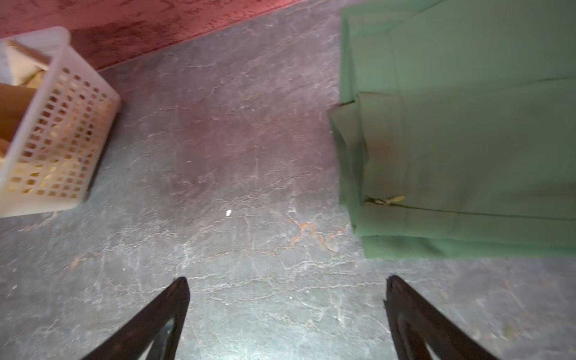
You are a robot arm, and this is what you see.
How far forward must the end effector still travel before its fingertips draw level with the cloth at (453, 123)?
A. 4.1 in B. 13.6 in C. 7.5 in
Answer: A
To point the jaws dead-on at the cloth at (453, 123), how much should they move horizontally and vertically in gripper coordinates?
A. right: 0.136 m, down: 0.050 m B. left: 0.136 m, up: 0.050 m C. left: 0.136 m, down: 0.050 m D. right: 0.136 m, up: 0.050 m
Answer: D
